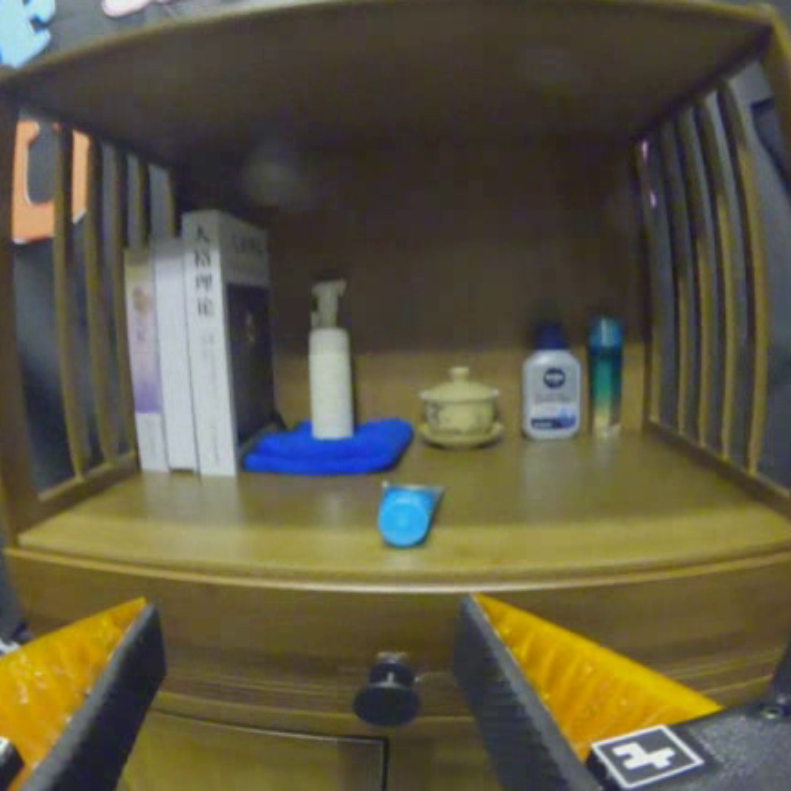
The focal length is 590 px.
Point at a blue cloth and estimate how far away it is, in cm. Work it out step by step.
Pixel: (287, 454)
Edge pixels: (244, 455), (409, 443)
Span in the image = sqrt((409 - 244)^2 + (455 - 443)^2) = 165 px
True span ≈ 15.3 cm
Distance = focal length * true span / span in the image = 590 * 15.3 / 165 = 54.7 cm
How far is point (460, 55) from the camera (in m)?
0.346
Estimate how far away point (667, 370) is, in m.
0.532
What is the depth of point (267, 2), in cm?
27.8
